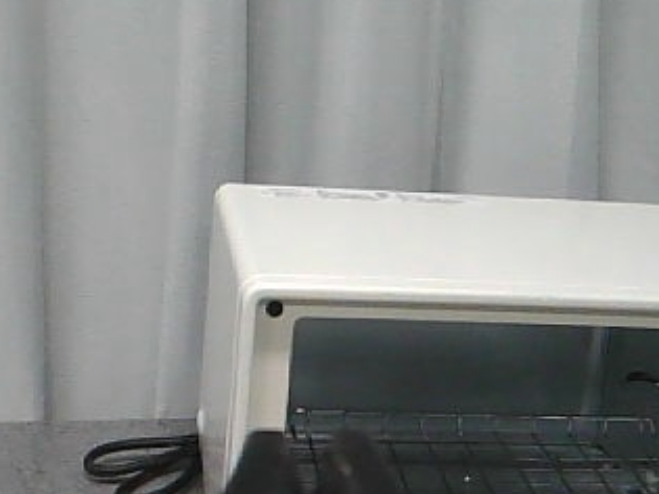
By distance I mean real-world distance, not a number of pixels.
How far do you reckon the spot at (609,222) is from the spot at (609,451)? -> 16.8cm.
what is distance of the spot at (609,451) to the camera -> 71.8cm.
Please report the distance between the lens and the spot at (565,373). -> 73.0cm.
What depth does the camera see the spot at (226,168) at? -> 73.4cm.
What depth does the camera see the spot at (609,222) at? -> 65.4cm.
Distance of the spot at (226,168) relative to the spot at (201,135)? -> 3.2cm.
The spot at (505,436) closer than 30cm to the lens? (Y/N) -> N.
